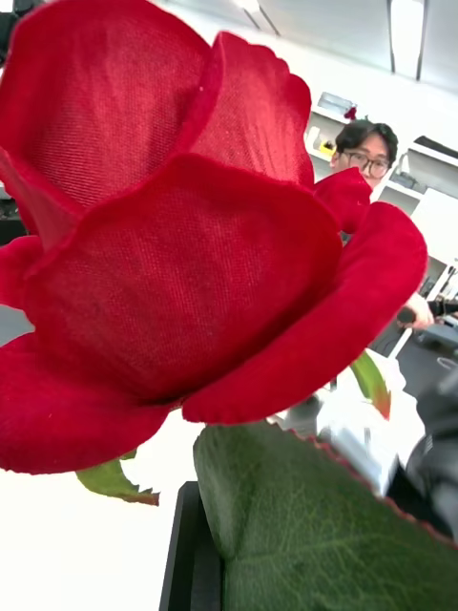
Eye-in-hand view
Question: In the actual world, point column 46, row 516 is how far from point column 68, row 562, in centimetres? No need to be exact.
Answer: It's about 5 cm.

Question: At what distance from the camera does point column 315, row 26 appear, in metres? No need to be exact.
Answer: Approximately 4.51 m.

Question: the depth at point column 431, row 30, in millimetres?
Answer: Close to 3716 mm.

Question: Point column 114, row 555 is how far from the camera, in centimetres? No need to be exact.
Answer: 37 cm or so.

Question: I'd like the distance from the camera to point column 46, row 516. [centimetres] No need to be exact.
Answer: Roughly 38 cm from the viewpoint.

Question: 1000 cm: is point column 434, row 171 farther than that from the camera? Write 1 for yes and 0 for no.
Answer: 0

